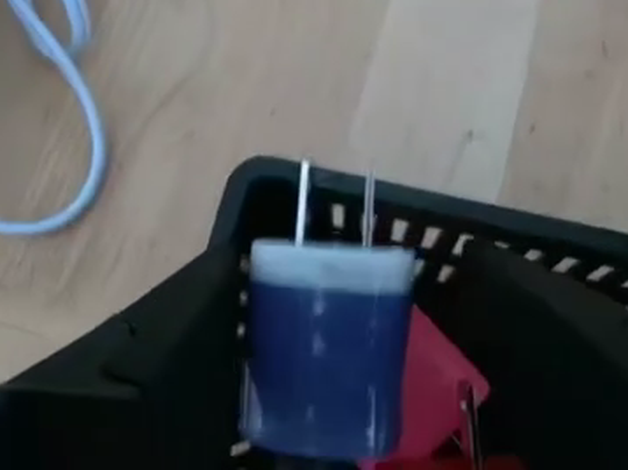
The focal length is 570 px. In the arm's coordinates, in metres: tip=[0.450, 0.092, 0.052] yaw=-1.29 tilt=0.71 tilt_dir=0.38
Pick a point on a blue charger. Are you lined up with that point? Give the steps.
Blue charger: pixel (327, 348)
Going straight down, the gripper lands at: (348, 259)
Error right in the picture ≈ -0.004 m
Error up in the picture ≈ -0.017 m
Picture right, in the arm's axes = (cos(yaw), sin(yaw)) = (cos(-1.29), sin(-1.29)) = (0.277, -0.961)
Picture up, in the arm's axes = (-sin(yaw), cos(yaw)) = (0.961, 0.277)
Move = error right · picture right + error up · picture up = -0.004 · (0.277, -0.961) + (-0.017) · (0.961, 0.277) = (-0.017, -0.001) m
Goal = tip + move = (0.450, 0.092) + (-0.017, -0.001) = (0.433, 0.091) m
Length of the move = √((-0.017)² + (-0.001)²) = 0.017 m
Lined up (within 0.02 m)? 0.017 < 0.02, so yes
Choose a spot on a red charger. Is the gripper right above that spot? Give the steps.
Red charger: pixel (442, 363)
Going straight down, the gripper lands at: (348, 259)
Error right in the picture ≈ 0.019 m
Error up in the picture ≈ -0.019 m
Picture right, in the arm's axes = (cos(yaw), sin(yaw)) = (cos(-1.29), sin(-1.29)) = (0.277, -0.961)
Picture up, in the arm's axes = (-sin(yaw), cos(yaw)) = (0.961, 0.277)
Move = error right · picture right + error up · picture up = 0.019 · (0.277, -0.961) + (-0.019) · (0.961, 0.277) = (-0.013, -0.024) m
Goal = tip + move = (0.450, 0.092) + (-0.013, -0.024) = (0.437, 0.068) m
Length of the move = √((-0.013)² + (-0.024)²) = 0.027 m
Lined up (within 0.02 m)? 0.027 ≥ 0.02, so no
